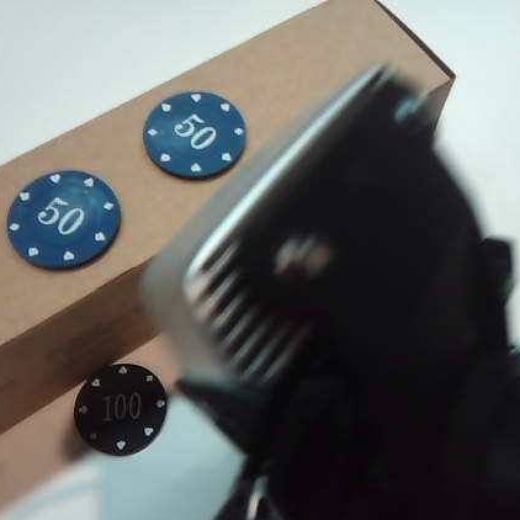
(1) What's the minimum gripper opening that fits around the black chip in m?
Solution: A gripper closing on the black chip needs an opening of about 0.039 m.
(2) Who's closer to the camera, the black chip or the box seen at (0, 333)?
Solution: When the black chip and the box seen at (0, 333) are compared by distance to the camera, the closer is the box.
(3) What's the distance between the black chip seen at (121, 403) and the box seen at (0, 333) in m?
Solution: The Euclidean distance from the black chip seen at (121, 403) to the box seen at (0, 333) measures 0.071 m.
